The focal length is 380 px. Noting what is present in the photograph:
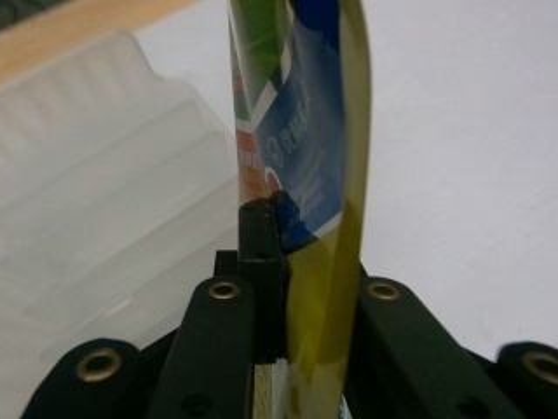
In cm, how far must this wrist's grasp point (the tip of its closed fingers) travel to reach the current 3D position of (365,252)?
14.1

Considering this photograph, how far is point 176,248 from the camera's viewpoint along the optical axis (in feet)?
0.769

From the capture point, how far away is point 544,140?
28.0 centimetres

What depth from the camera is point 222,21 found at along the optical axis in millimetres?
311

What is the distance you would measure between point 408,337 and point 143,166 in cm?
21.7

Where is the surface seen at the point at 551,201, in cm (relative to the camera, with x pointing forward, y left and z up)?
(26.2, -17.7, 0.5)

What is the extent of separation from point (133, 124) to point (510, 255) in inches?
9.78

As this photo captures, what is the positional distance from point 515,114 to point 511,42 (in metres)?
0.069

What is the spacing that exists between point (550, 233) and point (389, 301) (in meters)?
0.233

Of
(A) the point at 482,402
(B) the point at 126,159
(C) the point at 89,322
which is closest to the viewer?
(A) the point at 482,402

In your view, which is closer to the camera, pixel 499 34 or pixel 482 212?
pixel 482 212

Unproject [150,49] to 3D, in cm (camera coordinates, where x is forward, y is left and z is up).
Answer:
(29.7, 10.4, 12.9)

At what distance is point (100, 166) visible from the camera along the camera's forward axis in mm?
233

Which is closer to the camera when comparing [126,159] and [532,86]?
[126,159]

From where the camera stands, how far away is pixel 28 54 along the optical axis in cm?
31.5

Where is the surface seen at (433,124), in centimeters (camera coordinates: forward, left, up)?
(28.1, -10.9, 6.1)

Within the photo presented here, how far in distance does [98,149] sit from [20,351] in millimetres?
125

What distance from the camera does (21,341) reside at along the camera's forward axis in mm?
154

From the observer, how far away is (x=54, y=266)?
0.720 feet

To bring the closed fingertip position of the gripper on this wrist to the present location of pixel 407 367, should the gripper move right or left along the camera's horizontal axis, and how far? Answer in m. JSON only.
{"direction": "right", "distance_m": 0.019}

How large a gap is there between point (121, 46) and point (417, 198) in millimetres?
202

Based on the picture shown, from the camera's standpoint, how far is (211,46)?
0.301 metres

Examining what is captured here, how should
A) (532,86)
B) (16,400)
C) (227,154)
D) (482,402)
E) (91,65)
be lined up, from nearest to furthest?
(482,402), (16,400), (91,65), (227,154), (532,86)

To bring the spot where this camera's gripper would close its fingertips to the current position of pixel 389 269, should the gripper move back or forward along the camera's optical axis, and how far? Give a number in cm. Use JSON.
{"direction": "forward", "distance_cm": 12.5}

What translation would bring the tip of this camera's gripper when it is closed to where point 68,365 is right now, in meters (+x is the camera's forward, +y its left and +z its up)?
(-0.059, 0.031, -0.016)

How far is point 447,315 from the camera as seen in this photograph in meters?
0.231
